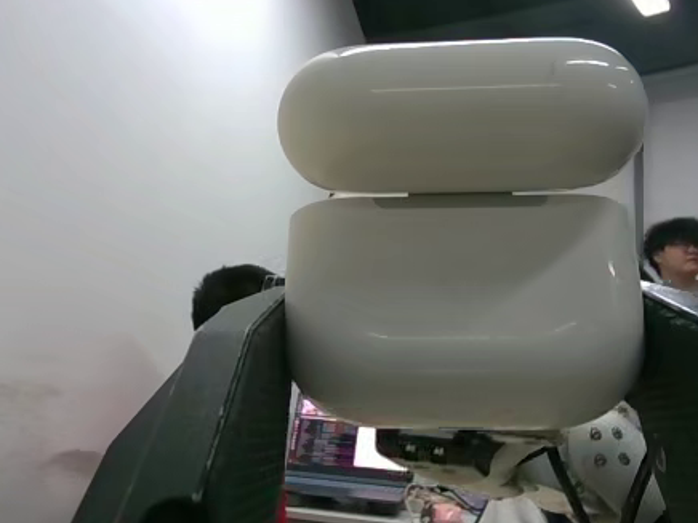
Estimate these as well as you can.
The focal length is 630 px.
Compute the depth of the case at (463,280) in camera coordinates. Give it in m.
roughly 0.090 m

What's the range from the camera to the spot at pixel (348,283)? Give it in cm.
roughly 9.1 cm

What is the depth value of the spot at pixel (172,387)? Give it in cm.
roughly 7.1 cm

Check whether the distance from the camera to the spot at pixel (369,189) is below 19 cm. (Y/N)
Y

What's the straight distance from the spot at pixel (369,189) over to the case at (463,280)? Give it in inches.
roughly 0.8 in

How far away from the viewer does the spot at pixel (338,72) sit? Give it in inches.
roughly 3.4 in

